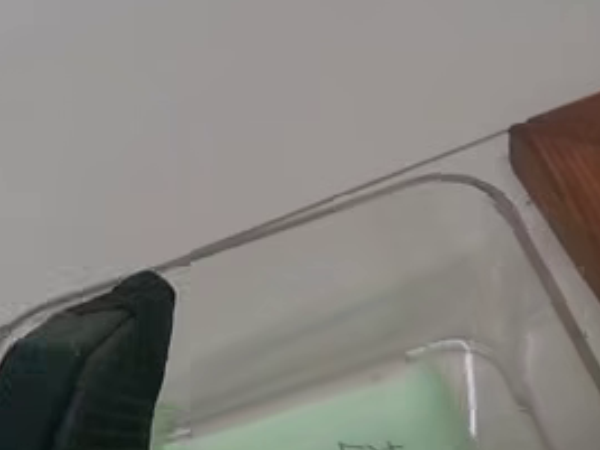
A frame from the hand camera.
Input: From the camera, how far is the spot at pixel (272,448)? Roughly is fine.
Output: 16 cm
Input: What's the z-distance of the spot at pixel (377,155) from the camera? Roughly is fine.
Output: 23 cm
Input: Estimate the distance between the camera and the spot at pixel (466,128). Roughly is fine.
Output: 23 cm
Input: What's the distance to the spot at pixel (547,157) from the camera position? Roughly is fine.
Output: 21 cm
Input: Range to the spot at pixel (410,343)? Roughly is fine.
Output: 20 cm
